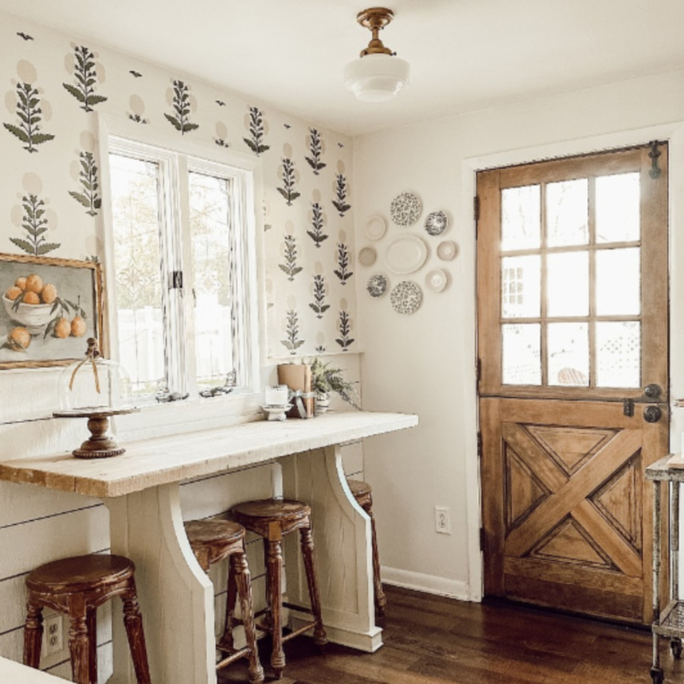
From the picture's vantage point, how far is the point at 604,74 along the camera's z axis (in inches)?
125

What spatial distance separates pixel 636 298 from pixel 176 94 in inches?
85.1

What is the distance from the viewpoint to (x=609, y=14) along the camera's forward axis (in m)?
2.54

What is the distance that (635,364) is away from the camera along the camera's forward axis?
10.9 feet

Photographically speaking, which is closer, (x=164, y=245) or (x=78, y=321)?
(x=78, y=321)

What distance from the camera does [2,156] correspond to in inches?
95.4

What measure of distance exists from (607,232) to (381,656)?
2.10 metres

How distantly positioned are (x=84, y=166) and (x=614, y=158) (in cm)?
225

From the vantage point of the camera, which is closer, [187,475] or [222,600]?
[187,475]

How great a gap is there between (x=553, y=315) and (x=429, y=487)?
1.10 meters

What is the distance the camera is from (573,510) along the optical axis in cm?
351

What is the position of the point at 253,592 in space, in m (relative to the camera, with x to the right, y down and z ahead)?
(-0.40, 1.12, 3.32)

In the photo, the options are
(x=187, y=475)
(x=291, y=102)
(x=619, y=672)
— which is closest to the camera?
(x=187, y=475)

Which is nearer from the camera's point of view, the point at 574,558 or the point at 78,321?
the point at 78,321

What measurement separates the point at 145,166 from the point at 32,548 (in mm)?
1527

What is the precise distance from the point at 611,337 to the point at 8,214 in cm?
252

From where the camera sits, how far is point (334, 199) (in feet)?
12.9

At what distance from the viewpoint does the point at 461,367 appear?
3.73 metres

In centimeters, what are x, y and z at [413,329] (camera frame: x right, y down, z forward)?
(37, -7, 389)

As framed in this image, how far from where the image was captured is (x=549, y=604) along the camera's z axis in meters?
3.57

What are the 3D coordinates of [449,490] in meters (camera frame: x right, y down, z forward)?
(0.55, 0.76, 3.80)

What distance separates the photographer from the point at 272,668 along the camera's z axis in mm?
2955

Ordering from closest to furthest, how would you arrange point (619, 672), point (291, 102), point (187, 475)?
point (187, 475) → point (619, 672) → point (291, 102)
